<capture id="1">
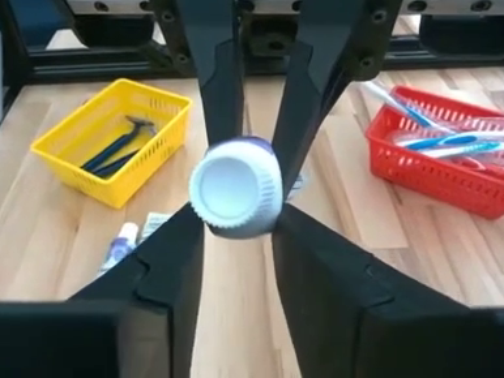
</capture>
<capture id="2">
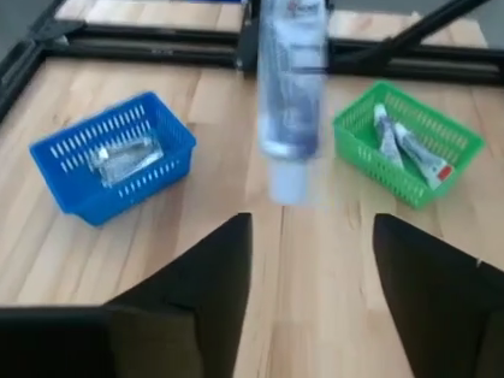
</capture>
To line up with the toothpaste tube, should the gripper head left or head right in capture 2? right
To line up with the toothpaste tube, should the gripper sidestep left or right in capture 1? left
